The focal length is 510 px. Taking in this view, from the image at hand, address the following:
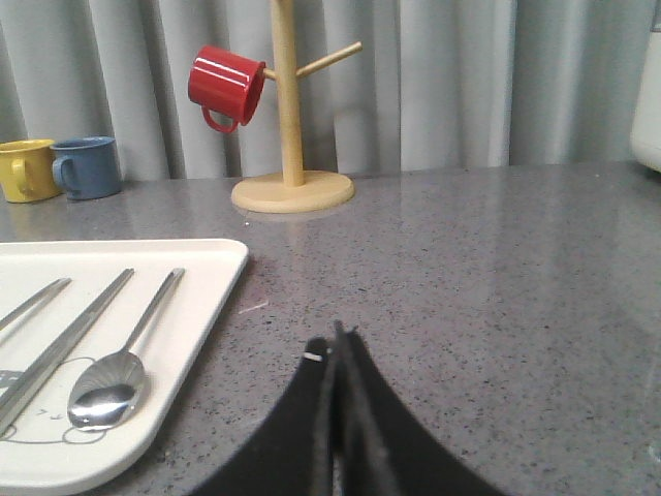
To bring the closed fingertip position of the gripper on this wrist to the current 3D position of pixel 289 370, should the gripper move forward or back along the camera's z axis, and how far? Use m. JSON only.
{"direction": "forward", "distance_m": 0.172}

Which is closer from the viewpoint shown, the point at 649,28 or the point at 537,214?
the point at 537,214

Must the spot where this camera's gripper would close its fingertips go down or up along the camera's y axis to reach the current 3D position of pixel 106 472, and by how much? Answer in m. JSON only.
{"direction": "down", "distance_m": 0.066}

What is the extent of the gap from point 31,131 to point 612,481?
29.80 inches

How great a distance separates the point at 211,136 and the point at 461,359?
1.671 ft

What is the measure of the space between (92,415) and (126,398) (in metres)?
0.017

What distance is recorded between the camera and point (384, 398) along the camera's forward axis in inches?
3.35

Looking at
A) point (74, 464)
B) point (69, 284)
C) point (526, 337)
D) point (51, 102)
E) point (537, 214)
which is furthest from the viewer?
point (51, 102)

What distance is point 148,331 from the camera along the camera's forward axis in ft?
1.097

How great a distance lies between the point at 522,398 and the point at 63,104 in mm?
684

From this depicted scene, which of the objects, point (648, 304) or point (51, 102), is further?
point (51, 102)

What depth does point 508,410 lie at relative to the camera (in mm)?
249

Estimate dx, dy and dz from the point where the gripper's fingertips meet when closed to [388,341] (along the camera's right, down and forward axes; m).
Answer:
(0.035, 0.032, 0.193)

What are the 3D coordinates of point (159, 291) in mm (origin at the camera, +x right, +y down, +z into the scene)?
(-124, 41, 376)

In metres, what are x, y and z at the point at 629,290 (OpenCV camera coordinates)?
(0.208, 0.038, 0.353)

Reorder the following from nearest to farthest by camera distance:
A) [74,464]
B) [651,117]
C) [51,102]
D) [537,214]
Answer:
[74,464] → [537,214] → [651,117] → [51,102]

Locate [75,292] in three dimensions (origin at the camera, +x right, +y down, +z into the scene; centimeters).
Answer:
(-19.3, 4.4, 39.4)

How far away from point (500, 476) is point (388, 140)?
0.532 m

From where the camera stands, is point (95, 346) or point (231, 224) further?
point (231, 224)

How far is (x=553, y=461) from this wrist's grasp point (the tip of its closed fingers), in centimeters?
15.2

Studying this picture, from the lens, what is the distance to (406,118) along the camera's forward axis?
670 mm

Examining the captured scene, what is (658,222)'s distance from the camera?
47.2 centimetres

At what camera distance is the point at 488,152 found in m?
0.691

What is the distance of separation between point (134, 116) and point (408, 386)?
1.888ft

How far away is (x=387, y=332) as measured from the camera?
320mm

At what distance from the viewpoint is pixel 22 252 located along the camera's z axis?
0.461 m

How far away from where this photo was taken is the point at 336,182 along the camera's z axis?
62.0cm
